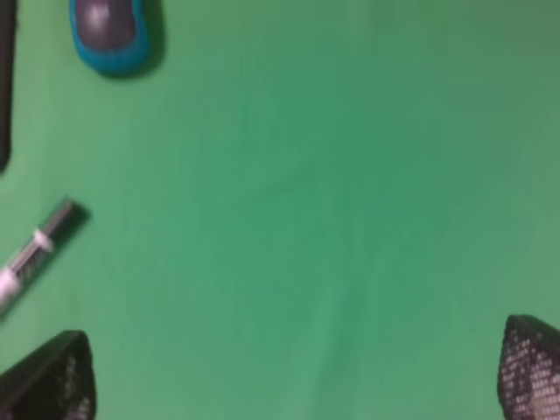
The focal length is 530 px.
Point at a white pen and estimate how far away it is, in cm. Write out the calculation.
Pixel: (36, 250)
Endpoints: (22, 247), (43, 263)
Span in the image = √((43 − 22)² + (263 − 247)²) = 26 px
Real span ≈ 1.8 cm
Depth = focal length × real span / span in the image = 530 × 1.8 / 26 = 36.7 cm
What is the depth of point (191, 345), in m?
0.383
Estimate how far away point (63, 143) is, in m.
0.412
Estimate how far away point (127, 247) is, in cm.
39.7
